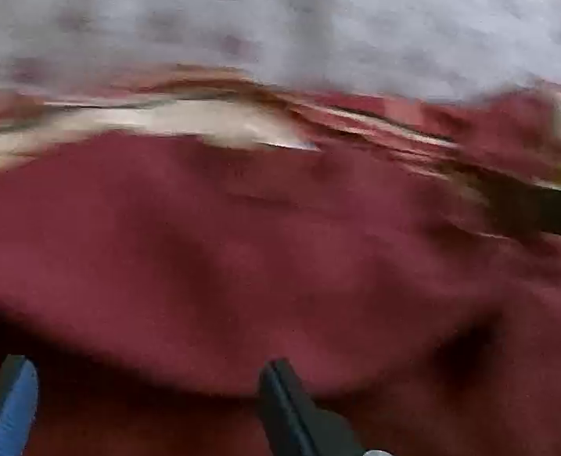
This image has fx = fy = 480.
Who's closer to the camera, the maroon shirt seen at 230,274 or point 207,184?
the maroon shirt seen at 230,274
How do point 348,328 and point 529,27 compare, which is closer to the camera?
point 348,328
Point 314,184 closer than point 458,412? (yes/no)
no
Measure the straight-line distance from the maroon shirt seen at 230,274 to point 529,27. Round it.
~57 centimeters
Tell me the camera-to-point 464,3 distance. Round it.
~49 centimeters
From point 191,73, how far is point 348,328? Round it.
~24 centimeters
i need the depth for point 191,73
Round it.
~36 centimeters
